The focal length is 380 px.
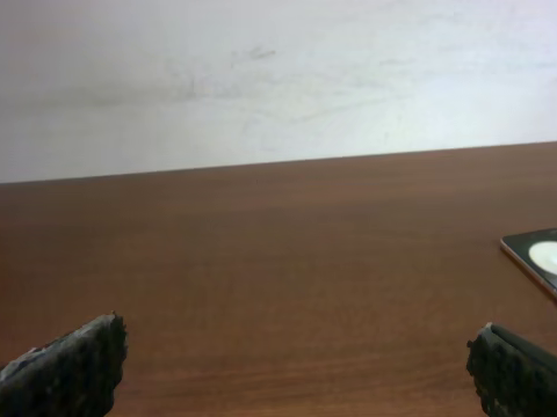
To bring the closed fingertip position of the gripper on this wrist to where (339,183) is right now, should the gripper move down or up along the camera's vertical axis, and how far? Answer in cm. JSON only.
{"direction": "up", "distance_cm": 7.0}

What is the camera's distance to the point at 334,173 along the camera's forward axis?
1.854 ft

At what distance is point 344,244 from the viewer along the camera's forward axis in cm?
40.9

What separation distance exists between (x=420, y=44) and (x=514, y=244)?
1.036 feet

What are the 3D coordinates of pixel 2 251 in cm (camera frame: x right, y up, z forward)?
(-33.0, -5.2, 47.3)

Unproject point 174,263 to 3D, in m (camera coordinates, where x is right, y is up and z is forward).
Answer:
(-0.111, -0.059, 0.415)

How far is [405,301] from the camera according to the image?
32.6 cm

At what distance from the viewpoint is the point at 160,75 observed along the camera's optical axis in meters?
0.56

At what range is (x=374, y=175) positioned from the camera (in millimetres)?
548

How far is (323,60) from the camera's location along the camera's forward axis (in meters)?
0.54

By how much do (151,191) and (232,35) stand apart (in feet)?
0.84

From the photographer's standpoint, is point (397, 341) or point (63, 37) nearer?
point (397, 341)

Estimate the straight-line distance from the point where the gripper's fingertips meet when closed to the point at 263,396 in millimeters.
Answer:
198

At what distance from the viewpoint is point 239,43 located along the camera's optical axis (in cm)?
53.6

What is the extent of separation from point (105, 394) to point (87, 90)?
589mm

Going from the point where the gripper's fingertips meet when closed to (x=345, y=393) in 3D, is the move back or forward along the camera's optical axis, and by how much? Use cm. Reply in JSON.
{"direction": "forward", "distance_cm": 16.5}

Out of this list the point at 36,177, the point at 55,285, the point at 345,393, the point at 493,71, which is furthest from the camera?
the point at 36,177

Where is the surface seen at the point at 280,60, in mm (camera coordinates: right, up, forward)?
(3, 214, 545)

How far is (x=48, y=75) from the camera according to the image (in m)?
0.57

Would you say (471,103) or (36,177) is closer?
(471,103)

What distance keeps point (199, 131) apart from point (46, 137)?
0.792ft

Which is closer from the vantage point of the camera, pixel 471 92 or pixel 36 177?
pixel 471 92

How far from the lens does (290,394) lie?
264 mm

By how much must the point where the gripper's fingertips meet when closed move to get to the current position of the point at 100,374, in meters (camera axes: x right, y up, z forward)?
(-0.047, -0.004, -0.007)

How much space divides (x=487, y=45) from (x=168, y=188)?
1.678 ft

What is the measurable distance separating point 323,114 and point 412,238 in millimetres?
262

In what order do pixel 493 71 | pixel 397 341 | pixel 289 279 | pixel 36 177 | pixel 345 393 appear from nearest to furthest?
1. pixel 345 393
2. pixel 397 341
3. pixel 289 279
4. pixel 493 71
5. pixel 36 177
